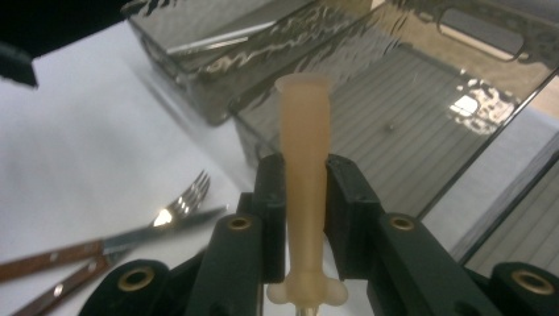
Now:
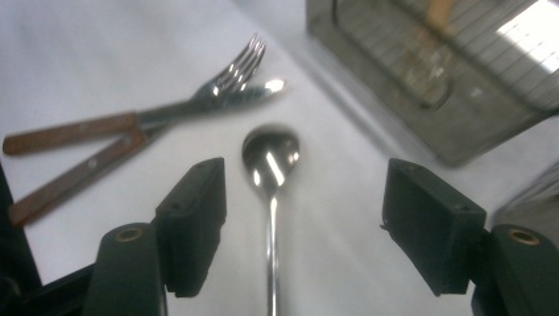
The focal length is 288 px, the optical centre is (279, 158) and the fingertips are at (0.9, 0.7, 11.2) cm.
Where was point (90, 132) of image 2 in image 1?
[59, 259]
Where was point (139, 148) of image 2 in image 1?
[102, 271]
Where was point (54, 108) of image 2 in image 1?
[30, 237]
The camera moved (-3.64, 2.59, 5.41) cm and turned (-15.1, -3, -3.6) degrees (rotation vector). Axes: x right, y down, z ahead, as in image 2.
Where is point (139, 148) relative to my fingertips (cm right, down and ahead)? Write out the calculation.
In image 1: (102, 271)
Lens distortion: small, but the shift is too small to rely on once the turn is undone
Depth by eye ≈ 19.5 cm
Right of the camera = (x - centre x) × depth / focal length = (139 - 279) × 19.5 / 288 = -9.5 cm
Down from the camera = (y - centre y) × depth / focal length = (148 - 158) × 19.5 / 288 = -0.7 cm
From the fingertips = (right, down, depth) - fingertips = (-9.5, -0.7, 19.5) - (0.9, 0.7, 11.2) = (-10.4, -1.4, 8.3) cm
Between the fingers? no
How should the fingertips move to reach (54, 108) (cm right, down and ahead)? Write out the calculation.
In image 1: (30, 237)
Lens distortion: small
With the camera's turn undone = (30, 237) rotated by (15.1, 3, 3.6) degrees = (60, 144)
Shift in y = 144 - 108 = 36 px
Pixels from centre = 144 - 158 = -14 px
Depth = (focal length × move down - pixels from centre × move ahead) / shift = (288 × 2.59 - (-14) × 5.41) / 36 = (745.92 - (-75.74)) / 36 = 821.66 / 36 = 22.8 cm
Right of the camera ≈ -18.0 cm
Down from the camera ≈ -4.0 cm
From the fingertips = (right, down, depth) - fingertips = (-18.0, -4.0, 22.8) - (0.9, 0.7, 11.2) = (-18.9, -4.7, 11.6) cm
Between the fingers? no
